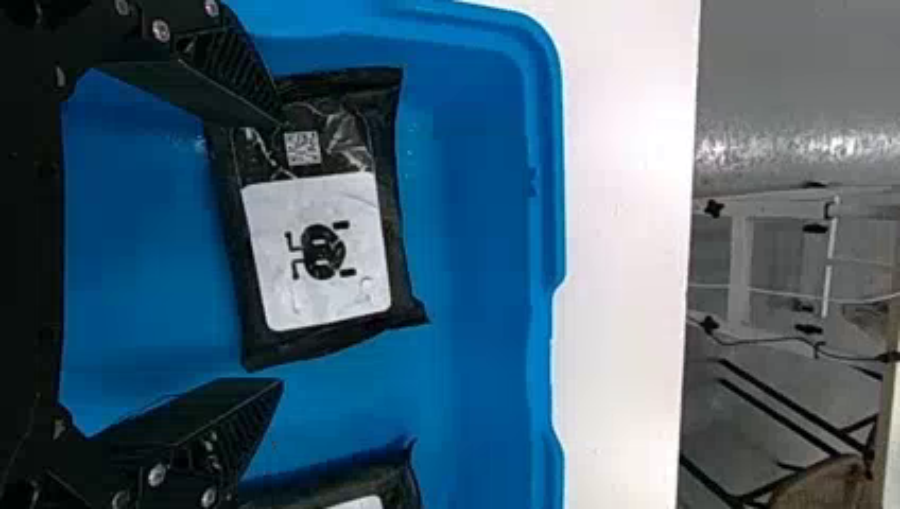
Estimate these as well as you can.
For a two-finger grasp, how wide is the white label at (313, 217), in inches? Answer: My estimate is 2.2 in.
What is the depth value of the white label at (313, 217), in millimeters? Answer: The white label at (313, 217) sits about 205 mm away.
